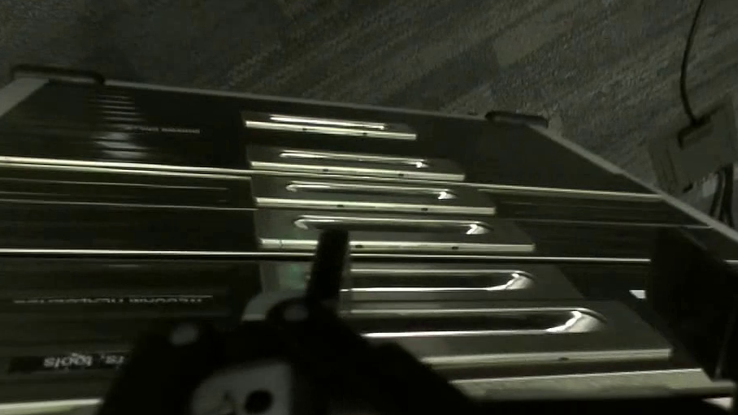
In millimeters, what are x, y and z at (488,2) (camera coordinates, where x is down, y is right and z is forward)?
(-348, 204, 1024)

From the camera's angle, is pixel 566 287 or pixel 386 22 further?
pixel 386 22

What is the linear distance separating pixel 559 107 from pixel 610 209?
0.704 meters

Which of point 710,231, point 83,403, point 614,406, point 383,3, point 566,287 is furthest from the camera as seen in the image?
point 383,3

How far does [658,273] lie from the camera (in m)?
0.156

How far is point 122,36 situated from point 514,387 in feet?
2.930

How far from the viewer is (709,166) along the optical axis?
3.995ft

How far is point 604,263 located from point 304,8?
2.454 ft

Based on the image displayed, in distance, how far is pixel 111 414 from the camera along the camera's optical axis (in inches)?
3.58

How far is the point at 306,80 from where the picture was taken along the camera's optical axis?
1.023m

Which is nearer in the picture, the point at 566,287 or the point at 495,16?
the point at 566,287

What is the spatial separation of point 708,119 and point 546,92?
371 mm

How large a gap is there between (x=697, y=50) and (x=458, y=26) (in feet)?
1.612

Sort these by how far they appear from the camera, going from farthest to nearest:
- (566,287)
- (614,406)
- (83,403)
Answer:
1. (566,287)
2. (83,403)
3. (614,406)

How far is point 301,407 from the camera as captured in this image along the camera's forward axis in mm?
109

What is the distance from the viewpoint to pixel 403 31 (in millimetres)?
1020

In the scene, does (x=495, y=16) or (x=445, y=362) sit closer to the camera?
(x=445, y=362)

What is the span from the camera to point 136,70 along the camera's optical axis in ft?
3.197

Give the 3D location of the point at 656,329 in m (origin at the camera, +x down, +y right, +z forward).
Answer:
(0.064, 0.151, 0.301)

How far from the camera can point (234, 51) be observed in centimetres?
98.7

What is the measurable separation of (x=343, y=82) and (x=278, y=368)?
0.958 metres

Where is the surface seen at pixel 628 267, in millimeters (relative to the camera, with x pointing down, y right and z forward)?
(38, 166, 369)

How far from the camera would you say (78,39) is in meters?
0.944
